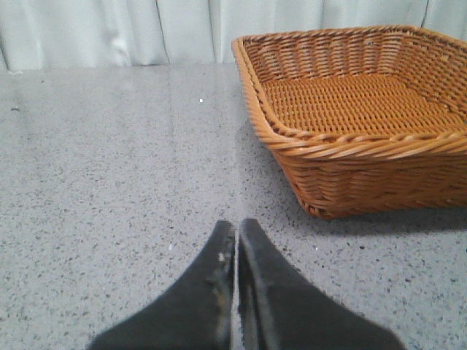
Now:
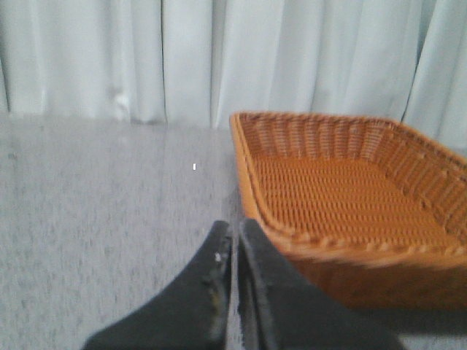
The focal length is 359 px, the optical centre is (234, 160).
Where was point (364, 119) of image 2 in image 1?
[380, 28]
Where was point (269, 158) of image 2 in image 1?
[279, 83]
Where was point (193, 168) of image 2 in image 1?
[200, 103]
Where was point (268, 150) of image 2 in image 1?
[277, 74]
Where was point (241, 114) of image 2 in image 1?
[244, 38]
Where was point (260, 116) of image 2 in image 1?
[265, 37]
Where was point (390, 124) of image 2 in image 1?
[409, 30]
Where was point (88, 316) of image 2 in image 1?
[106, 243]
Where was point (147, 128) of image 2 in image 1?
[148, 70]
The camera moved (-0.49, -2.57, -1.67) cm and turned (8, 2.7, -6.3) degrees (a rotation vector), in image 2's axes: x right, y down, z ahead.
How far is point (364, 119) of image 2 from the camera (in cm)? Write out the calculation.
Same point in image 1: (380, 28)
Lens distortion: small
Corrected for the turn = (380, 28) rotated by (-8, -2.7, 6.3) degrees = (366, 99)
Parallax in y = 99 - 119 = -20 px
Pixels from centre = 99 - 160 = -61 px
Depth = (focal length * move down - pixels from centre * move ahead) / parallax = (359 * (-2.57) - (-61) * (-1.67)) / (-20) = (-922.63 - 101.87) / (-20) = -1024.5 / (-20) = 51.2 cm
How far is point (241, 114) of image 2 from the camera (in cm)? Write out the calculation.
Same point in image 1: (244, 38)
Lens distortion: small
Corrected for the turn = (244, 38) rotated by (-8, -2.7, 6.3) degrees = (237, 93)
Parallax in y = 93 - 114 = -21 px
Pixels from centre = 93 - 160 = -67 px
Depth = (focal length * move down - pixels from centre * move ahead) / parallax = (359 * (-2.57) - (-67) * (-1.67)) / (-21) = (-922.63 - 111.89) / (-21) = -1034.52 / (-21) = 49.3 cm
